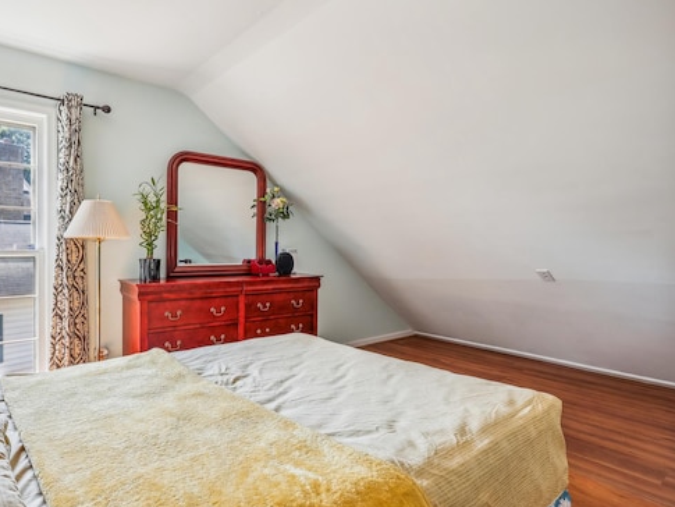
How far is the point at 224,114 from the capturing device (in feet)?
11.9

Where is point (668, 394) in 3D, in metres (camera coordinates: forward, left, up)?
(3.68, -2.62, -1.13)

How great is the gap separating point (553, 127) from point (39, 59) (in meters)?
3.36

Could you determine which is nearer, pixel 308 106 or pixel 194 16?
pixel 194 16

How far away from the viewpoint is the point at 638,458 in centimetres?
257

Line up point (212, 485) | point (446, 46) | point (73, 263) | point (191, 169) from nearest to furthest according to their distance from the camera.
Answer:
point (212, 485), point (446, 46), point (73, 263), point (191, 169)

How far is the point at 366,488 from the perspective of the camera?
0.98m

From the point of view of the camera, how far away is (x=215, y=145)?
12.5ft

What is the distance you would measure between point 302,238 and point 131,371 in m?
2.88

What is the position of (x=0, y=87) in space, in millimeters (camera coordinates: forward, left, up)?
(2636, 2246, 1109)

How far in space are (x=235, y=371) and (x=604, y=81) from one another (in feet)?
7.27

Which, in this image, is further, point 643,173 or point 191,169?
point 191,169

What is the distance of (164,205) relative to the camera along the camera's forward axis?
3410mm

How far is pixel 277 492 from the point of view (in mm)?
926

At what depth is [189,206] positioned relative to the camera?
357 centimetres

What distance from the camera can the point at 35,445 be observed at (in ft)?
3.48

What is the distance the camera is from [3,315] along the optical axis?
2765 millimetres

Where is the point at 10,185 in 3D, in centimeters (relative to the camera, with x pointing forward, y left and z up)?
(280, 232, 48)

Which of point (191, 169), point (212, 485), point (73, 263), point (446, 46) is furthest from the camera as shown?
point (191, 169)

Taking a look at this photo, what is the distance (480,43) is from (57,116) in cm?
281

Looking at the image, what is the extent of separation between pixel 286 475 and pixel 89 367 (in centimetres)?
122

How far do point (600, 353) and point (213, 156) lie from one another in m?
3.87

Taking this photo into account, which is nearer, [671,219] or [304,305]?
[671,219]
